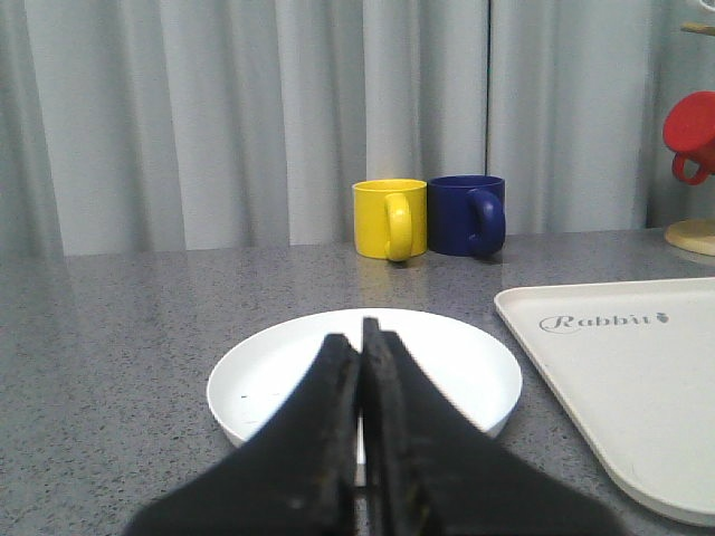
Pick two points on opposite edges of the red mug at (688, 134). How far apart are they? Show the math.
True size ≈ 9.3 cm
Opposite edges: (688, 95), (688, 183)
Apparent size = 183 − 95 = 88 px
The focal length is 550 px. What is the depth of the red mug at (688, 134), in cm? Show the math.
Depth = focal length × true size ÷ apparent size = 550 × 9.3 ÷ 88 = 58.1 cm
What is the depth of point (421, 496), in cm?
6.4
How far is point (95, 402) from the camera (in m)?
0.35
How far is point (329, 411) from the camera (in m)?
0.09
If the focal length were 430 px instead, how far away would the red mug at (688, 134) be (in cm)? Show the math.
Depth = focal length × true size ÷ apparent size = 430 × 9.3 ÷ 88 = 45.4 cm
